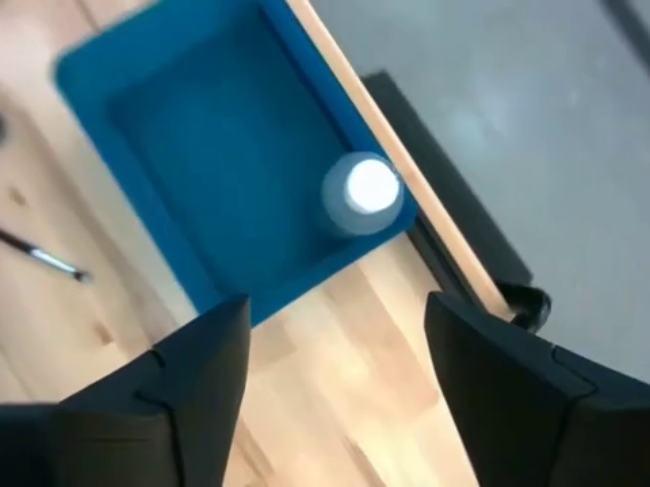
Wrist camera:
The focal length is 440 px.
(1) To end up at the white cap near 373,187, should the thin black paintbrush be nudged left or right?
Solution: Right.
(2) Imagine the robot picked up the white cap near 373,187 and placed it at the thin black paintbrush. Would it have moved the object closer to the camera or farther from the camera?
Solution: Farther.
